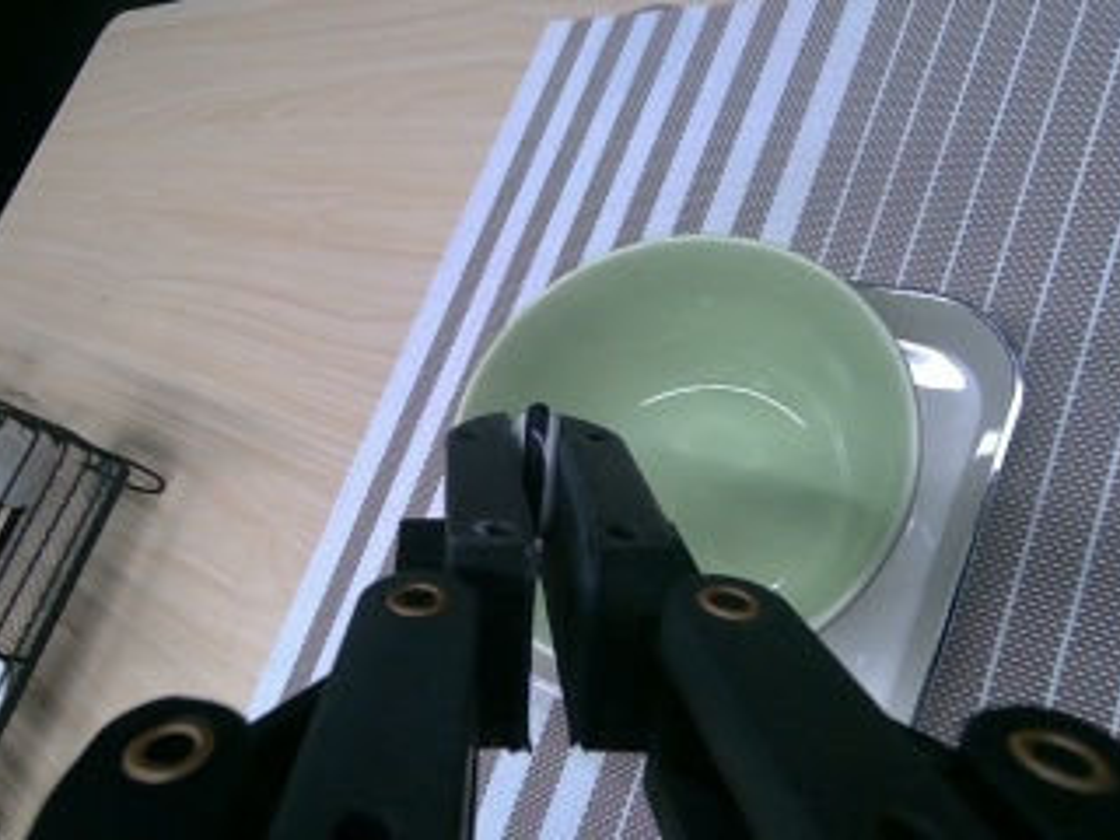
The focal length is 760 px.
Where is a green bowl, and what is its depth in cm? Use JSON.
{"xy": [701, 341], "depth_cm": 23.4}
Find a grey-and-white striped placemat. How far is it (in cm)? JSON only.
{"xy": [943, 145], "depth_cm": 25.3}
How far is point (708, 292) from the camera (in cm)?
22.0
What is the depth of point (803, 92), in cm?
28.8
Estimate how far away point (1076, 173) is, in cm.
23.0
